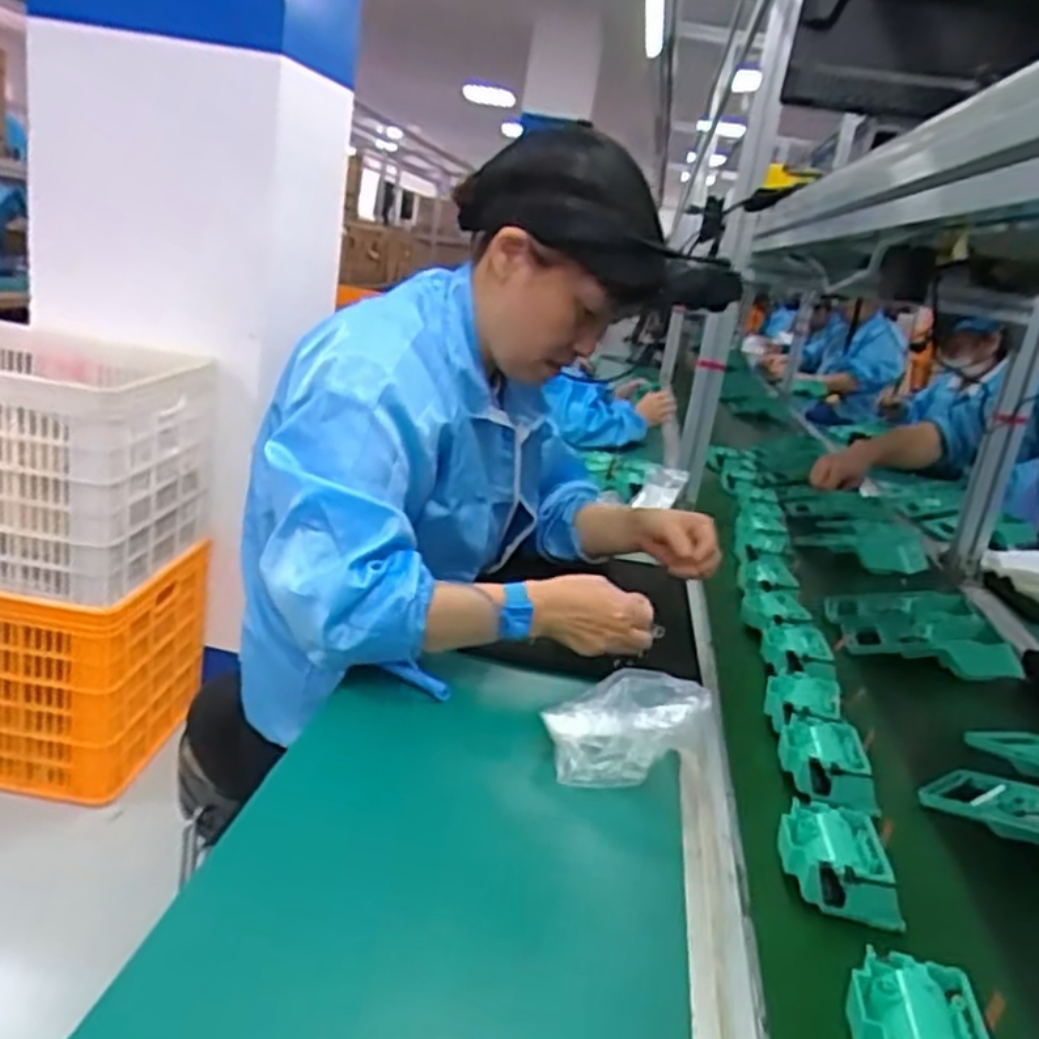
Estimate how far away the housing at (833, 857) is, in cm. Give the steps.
Endpoints: (793, 799), (902, 931)
Physical span ≈ 11.9 cm
Span in the image = sqrt((902 - 793)^2 + (931 - 799)^2) = 171 px
Focal length ≈ 890 px
Distance from the camera = focal length * physical span / span in the image = 890 * 11.9 / 171 = 61.9 cm
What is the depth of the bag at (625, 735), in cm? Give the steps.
Endpoints: (555, 776), (708, 691)
Physical span ≈ 14.2 cm
Span in the image = sqrt((708 - 555)^2 + (776 - 691)^2) = 175 px
Distance from the camera = focal length * physical span / span in the image = 890 * 14.2 / 175 = 72.2 cm
